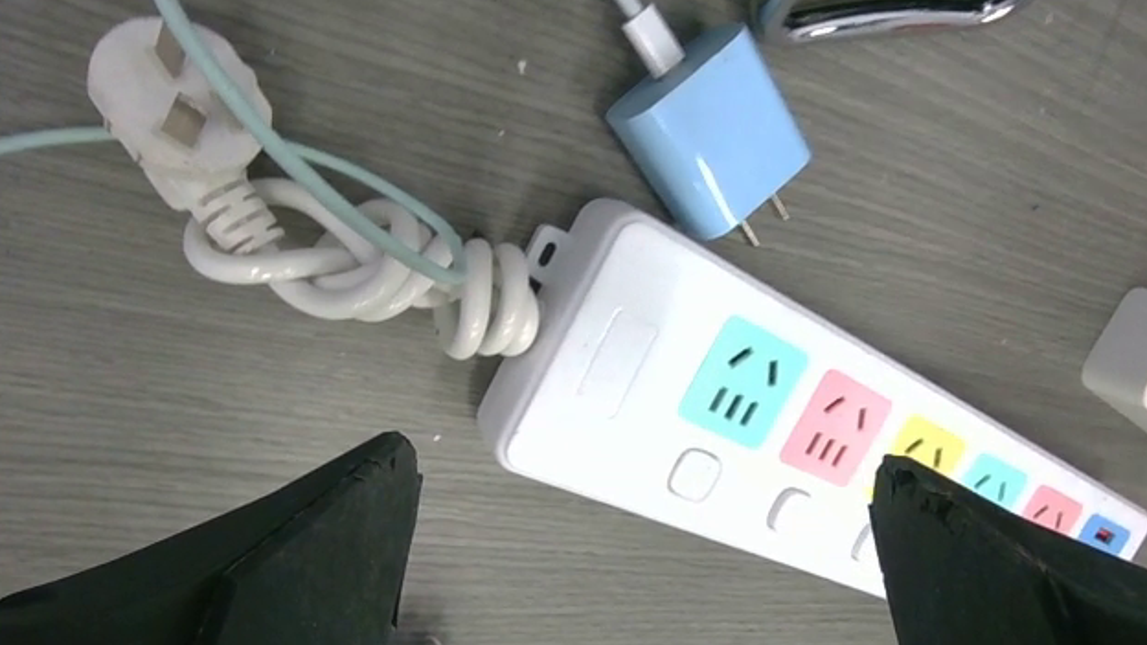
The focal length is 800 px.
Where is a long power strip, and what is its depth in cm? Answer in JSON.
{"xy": [620, 355], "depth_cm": 21.7}
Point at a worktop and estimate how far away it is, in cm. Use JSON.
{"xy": [52, 425], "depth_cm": 19.3}
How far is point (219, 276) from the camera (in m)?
0.181
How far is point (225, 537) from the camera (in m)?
0.094
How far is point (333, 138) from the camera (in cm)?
19.8
